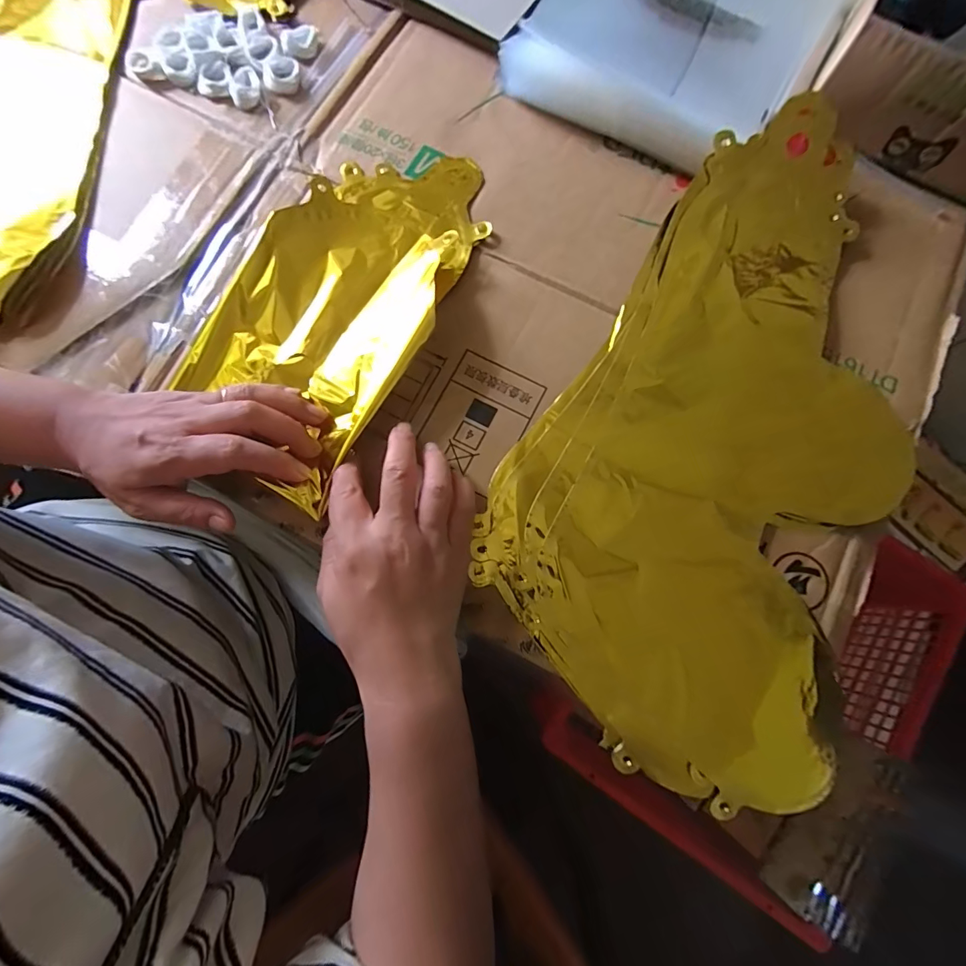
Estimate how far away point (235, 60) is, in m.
0.35
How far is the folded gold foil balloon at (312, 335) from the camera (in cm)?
31.9
